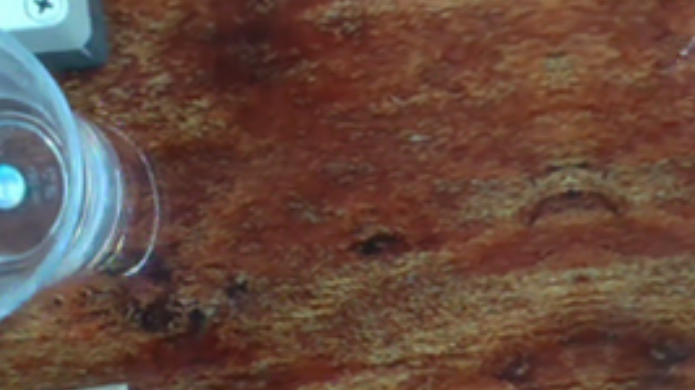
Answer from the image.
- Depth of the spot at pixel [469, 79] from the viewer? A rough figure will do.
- 45 cm
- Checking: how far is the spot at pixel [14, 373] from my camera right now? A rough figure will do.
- 44 cm
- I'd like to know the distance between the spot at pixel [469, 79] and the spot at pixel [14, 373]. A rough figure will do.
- 21 cm
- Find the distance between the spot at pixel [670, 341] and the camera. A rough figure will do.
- 45 cm
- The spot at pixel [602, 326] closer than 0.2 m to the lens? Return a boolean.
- false
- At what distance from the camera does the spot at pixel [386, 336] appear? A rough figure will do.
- 45 cm
